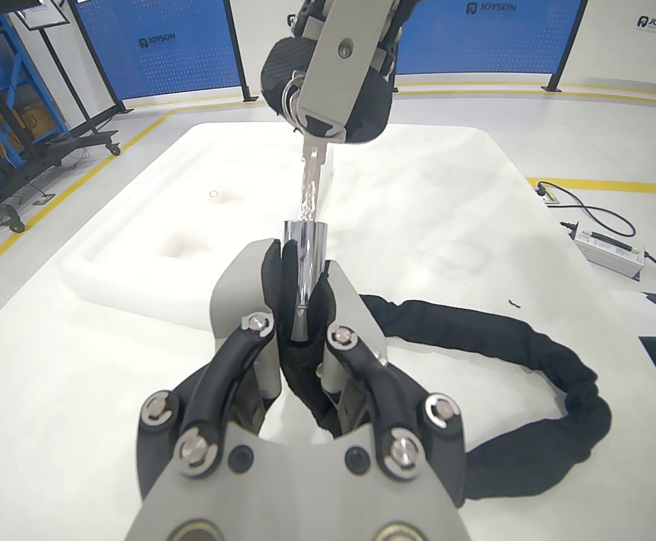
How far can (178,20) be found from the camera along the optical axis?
7.179 ft

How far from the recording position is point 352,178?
410 mm

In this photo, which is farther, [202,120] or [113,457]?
[202,120]

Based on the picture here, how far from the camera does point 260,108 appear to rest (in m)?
2.53

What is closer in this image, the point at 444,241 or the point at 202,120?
the point at 444,241

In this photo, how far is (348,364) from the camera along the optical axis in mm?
81

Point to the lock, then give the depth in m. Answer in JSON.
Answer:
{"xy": [305, 239], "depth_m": 0.116}

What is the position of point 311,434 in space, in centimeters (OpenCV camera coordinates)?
(-1.1, 10.6, 17.5)

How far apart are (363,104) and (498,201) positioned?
331 millimetres

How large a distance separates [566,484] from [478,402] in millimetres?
64

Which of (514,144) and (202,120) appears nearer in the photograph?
(514,144)

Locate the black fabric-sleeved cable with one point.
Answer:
(523, 338)

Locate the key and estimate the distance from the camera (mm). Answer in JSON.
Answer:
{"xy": [314, 180], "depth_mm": 119}

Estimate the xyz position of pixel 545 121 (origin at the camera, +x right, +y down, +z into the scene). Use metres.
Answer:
(1.599, -1.091, 2.025)

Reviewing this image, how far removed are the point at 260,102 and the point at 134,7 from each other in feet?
4.51

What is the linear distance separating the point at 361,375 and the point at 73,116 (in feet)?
11.76

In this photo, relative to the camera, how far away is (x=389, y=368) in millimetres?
82

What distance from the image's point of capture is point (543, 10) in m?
2.06

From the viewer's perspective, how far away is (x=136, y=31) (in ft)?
7.35

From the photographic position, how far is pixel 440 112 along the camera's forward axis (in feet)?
7.25
